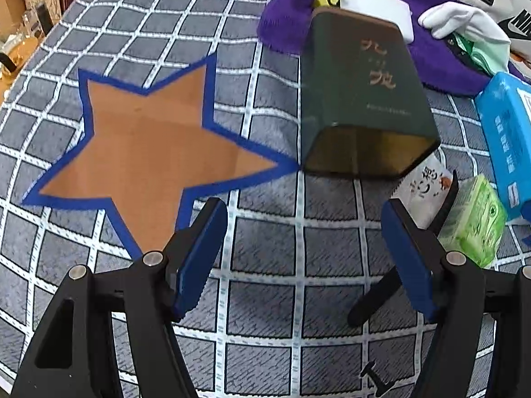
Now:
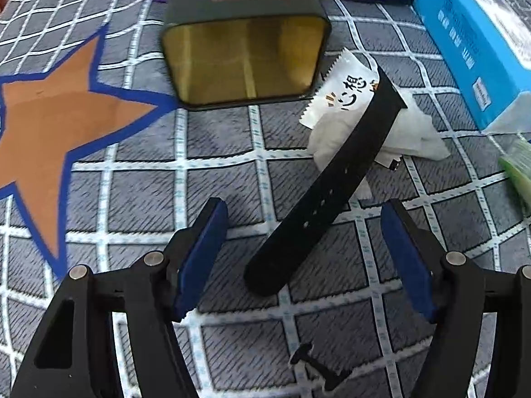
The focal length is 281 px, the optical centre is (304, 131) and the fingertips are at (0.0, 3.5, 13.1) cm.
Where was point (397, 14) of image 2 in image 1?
[461, 108]
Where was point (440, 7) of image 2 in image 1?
[499, 113]
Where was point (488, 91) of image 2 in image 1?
[519, 194]
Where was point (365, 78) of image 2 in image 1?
[437, 170]
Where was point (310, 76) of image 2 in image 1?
[405, 167]
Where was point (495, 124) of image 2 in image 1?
[517, 219]
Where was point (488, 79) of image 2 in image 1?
[522, 185]
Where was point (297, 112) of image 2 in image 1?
[388, 192]
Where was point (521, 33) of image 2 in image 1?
out of view
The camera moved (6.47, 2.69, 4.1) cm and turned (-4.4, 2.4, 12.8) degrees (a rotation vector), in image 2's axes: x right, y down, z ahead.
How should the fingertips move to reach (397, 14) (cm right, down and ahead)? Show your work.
In image 1: (461, 108)
Lens distortion: too large to triangulate
Estimated depth ≈ 23.9 cm
Right of the camera ≈ 8.8 cm
Down from the camera ≈ -11.1 cm
Offset = (right, down, depth) - fingertips = (8.8, -11.1, 23.9) - (0.0, 3.5, 13.1) = (8.8, -14.6, 10.8) cm
If I closed now, would that point be between the fingertips? no
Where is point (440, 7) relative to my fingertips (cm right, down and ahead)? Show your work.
In image 1: (499, 113)
Lens distortion: too large to triangulate
Estimated depth ≈ 20.7 cm
Right of the camera ≈ 11.9 cm
Down from the camera ≈ -10.9 cm
Offset = (right, down, depth) - fingertips = (11.9, -10.9, 20.7) - (0.0, 3.5, 13.1) = (11.9, -14.4, 7.6) cm
If I closed now, would that point be between the fingertips? no
